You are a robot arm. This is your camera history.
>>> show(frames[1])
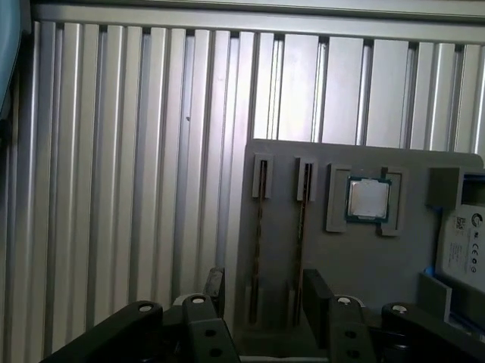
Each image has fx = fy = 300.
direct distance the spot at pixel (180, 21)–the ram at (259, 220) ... 191 mm.
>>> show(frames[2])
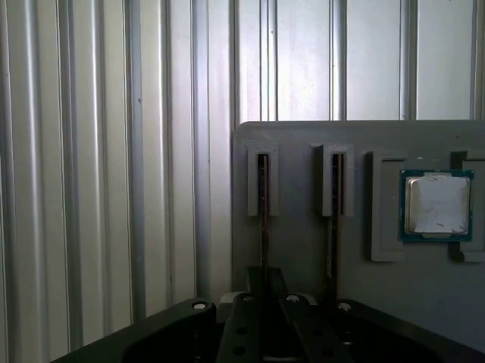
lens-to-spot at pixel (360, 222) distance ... 162 mm.
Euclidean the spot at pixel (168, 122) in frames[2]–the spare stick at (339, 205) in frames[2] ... 104 mm.
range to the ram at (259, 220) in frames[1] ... 260 mm.
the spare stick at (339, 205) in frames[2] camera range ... 144 mm.
